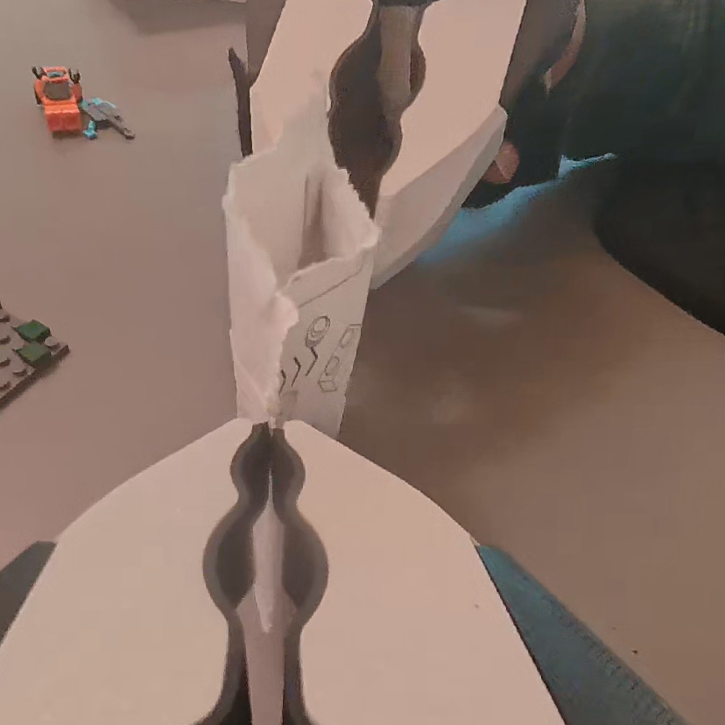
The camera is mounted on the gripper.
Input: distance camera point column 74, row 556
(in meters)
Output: about 0.084 meters
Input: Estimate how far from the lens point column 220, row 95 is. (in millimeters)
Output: about 394 millimeters
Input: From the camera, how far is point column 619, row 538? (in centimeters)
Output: about 22.5 centimeters
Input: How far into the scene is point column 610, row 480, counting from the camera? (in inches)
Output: about 9.5 inches
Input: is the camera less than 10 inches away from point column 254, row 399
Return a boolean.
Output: true
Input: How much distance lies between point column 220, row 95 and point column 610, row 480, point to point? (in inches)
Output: about 11.1 inches
